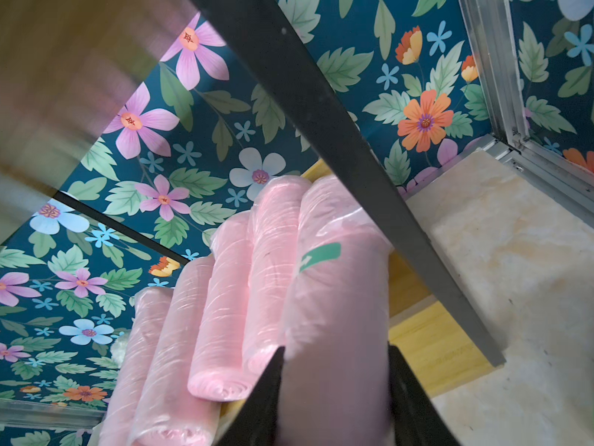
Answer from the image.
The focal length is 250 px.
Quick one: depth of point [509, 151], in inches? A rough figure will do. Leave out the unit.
13
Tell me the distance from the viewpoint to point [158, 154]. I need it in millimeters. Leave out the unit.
370
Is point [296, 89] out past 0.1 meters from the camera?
no
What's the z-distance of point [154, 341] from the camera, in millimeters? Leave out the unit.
238
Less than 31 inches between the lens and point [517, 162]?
yes
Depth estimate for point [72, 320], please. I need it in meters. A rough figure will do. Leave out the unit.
0.56
